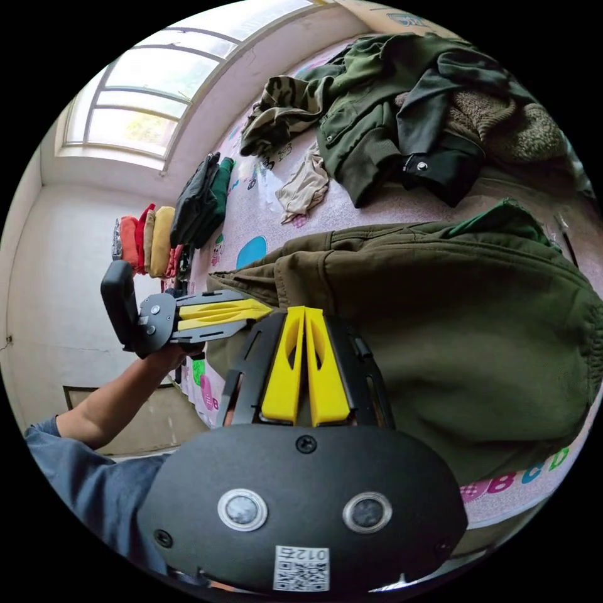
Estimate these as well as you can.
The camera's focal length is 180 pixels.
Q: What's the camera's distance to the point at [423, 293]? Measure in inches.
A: 6.1 in
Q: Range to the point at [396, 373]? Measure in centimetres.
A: 17.4 cm
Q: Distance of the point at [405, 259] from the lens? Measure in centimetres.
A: 14.8 cm
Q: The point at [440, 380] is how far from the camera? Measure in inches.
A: 5.2 in
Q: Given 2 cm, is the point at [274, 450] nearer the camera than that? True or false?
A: false
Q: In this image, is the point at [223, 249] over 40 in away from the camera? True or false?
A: false
